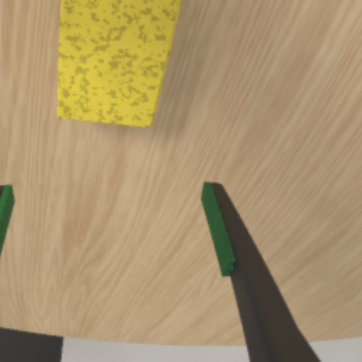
The sponge at pixel (114, 41) closer than 130mm to the lens? Yes or no?
Answer: no
Which of pixel (298, 250) and pixel (303, 200) is the camera farther from?
Answer: It would be pixel (298, 250).
Report the point-to-point distance between pixel (298, 250) and the sponge at pixel (114, 41). Give it in mm.
Answer: Estimated: 356mm.
Which has the larger distance to the camera, pixel (191, 205) or pixel (111, 85)?
Answer: It's pixel (191, 205).
